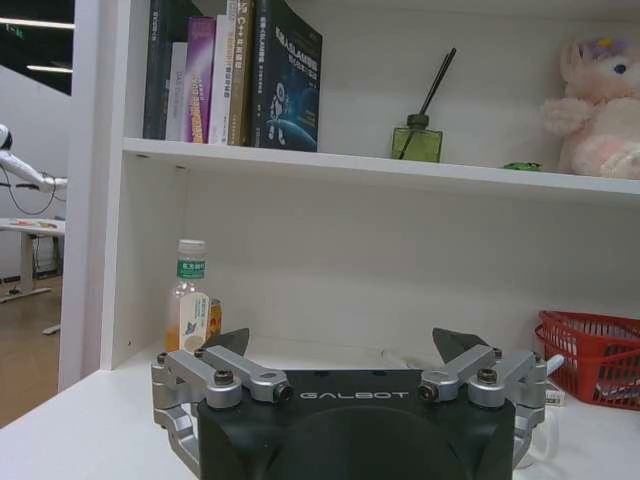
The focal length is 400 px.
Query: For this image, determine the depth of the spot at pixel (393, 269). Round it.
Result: Estimated at 77 centimeters.
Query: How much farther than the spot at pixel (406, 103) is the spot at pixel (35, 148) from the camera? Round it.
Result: Around 341 centimeters deeper.
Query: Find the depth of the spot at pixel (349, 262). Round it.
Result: About 78 centimeters.
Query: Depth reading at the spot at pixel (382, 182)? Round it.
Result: The camera is 67 centimeters from the spot at pixel (382, 182).
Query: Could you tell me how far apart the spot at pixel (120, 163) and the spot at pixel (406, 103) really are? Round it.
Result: approx 51 centimeters
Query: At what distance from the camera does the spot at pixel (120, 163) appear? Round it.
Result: Close to 55 centimeters.
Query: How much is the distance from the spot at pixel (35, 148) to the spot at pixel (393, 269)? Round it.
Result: About 478 centimeters, straight-line.
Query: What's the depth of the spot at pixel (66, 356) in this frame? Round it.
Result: Estimated at 83 centimeters.
